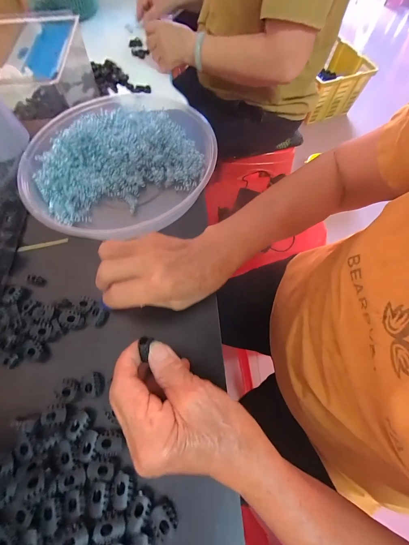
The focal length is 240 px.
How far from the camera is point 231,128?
2.207 ft

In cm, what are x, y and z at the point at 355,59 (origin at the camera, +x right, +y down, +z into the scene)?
(85.1, -119.8, 132.5)

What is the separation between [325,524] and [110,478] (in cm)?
15.7

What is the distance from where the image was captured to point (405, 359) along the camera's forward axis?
6.88 inches

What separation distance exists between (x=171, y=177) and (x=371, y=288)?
0.256m

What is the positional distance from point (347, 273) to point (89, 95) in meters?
0.626

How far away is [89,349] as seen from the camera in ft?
0.942

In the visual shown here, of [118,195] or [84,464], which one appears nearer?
[84,464]

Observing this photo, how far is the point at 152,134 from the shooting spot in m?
0.310

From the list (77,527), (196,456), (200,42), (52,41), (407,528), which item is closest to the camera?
(196,456)

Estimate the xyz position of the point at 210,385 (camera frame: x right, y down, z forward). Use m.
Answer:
(0.004, 0.080, 0.166)

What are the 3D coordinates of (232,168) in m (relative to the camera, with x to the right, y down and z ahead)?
(0.097, -0.356, 0.806)

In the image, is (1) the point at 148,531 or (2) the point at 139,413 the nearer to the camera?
(2) the point at 139,413

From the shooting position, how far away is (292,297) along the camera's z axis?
0.316m

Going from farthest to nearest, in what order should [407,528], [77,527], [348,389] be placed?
[407,528]
[348,389]
[77,527]

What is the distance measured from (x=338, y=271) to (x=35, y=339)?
0.316 meters

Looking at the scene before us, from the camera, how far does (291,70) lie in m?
0.455

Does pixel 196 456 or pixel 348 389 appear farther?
pixel 348 389

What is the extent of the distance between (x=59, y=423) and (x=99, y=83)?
710 millimetres

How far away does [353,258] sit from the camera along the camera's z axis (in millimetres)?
230

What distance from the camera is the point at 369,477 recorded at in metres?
0.251

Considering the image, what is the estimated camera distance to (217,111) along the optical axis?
0.638 m
